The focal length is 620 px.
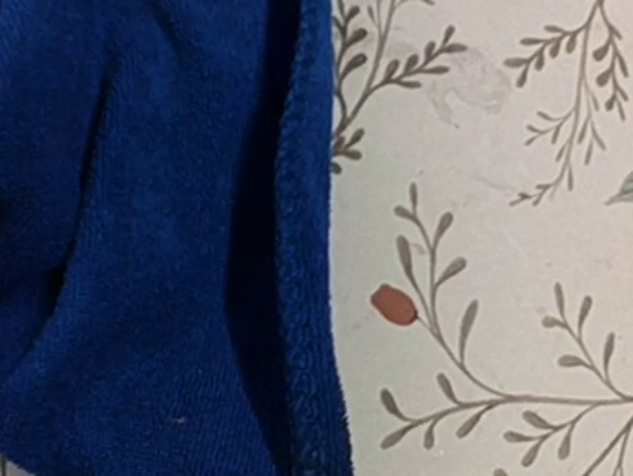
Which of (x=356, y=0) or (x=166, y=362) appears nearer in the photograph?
(x=166, y=362)

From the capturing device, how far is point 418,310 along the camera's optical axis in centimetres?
14.1

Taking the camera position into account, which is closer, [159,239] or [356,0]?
[159,239]

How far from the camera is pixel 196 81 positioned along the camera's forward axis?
13.9 cm

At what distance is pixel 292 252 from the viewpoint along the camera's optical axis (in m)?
0.13

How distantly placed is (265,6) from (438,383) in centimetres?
9.9

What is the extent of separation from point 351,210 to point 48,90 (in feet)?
0.24

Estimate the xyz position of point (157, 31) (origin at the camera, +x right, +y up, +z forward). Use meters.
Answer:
(-0.037, 0.049, 0.139)

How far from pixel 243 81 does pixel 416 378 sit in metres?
0.08

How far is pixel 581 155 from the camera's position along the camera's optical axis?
0.493ft

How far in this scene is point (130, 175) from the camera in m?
0.13

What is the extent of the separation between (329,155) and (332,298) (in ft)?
0.10

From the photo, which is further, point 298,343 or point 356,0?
point 356,0

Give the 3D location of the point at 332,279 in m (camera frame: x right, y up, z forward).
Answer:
(0.004, -0.009, 0.140)

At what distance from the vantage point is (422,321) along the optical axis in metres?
0.14

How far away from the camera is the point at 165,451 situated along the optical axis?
12.3 centimetres

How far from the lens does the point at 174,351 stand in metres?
0.13

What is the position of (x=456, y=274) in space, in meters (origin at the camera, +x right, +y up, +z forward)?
(0.033, -0.009, 0.143)

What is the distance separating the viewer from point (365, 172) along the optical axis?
145mm

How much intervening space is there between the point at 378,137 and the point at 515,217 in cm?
3.9

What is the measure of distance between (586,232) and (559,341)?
0.03 meters
